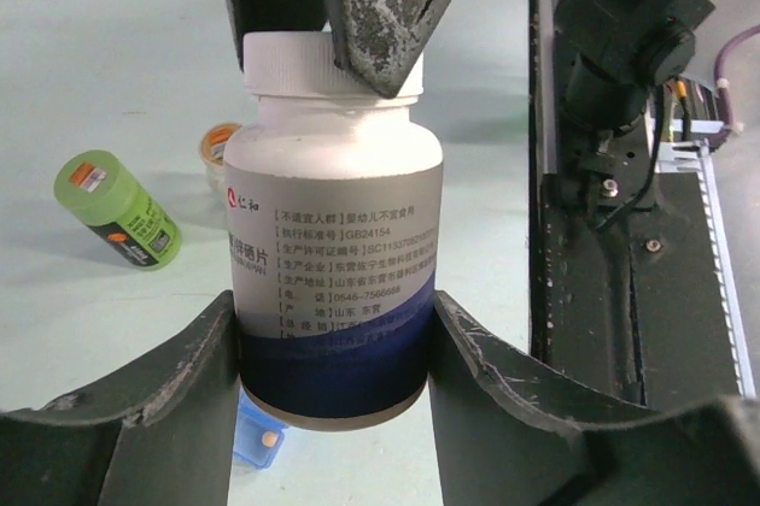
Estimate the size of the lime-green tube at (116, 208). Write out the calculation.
Real size ≈ 10.9 cm
Edges: (69, 161), (168, 260)
Size in the image = √((168 − 69)² + (260 − 161)²) = 140 px
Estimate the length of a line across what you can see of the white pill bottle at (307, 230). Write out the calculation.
Real size ≈ 4.5 cm
Edges: (229, 230), (437, 230)
Size in the image = 437 − 229 = 208 px
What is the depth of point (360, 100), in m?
0.099
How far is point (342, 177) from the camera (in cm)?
9.8
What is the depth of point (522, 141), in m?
0.454
